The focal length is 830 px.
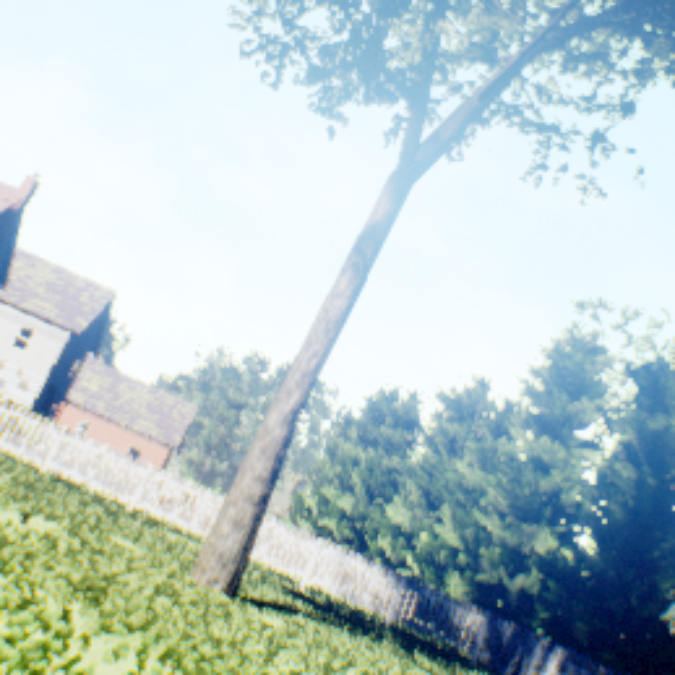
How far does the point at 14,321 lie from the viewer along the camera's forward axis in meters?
57.5

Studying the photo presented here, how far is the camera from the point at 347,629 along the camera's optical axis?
19059 millimetres

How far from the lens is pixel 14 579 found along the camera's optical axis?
855 cm

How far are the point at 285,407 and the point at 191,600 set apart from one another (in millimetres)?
3945

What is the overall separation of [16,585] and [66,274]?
57.2 meters

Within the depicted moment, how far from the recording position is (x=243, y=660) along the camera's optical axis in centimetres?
984

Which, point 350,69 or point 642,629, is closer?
point 350,69

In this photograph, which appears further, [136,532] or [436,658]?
[436,658]

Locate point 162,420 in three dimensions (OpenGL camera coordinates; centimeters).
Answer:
(-1583, -668, -7946)

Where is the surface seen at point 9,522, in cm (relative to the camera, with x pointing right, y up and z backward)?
(-439, -231, -1201)

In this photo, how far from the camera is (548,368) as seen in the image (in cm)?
3754

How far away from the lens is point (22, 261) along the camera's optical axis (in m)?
61.8

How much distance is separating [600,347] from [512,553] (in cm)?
962

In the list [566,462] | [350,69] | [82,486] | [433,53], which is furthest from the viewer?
[566,462]

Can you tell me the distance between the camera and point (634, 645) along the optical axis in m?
28.5

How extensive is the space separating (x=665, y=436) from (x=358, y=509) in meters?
29.0

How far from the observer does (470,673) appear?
845 inches

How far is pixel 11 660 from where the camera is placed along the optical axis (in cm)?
655

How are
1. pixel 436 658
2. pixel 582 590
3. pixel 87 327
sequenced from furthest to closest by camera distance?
1. pixel 87 327
2. pixel 582 590
3. pixel 436 658

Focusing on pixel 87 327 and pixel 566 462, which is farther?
pixel 87 327

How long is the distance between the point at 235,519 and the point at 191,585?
1262 mm

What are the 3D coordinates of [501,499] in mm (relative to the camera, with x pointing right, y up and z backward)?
(6785, -6178, -36235)

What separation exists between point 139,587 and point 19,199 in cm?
3754
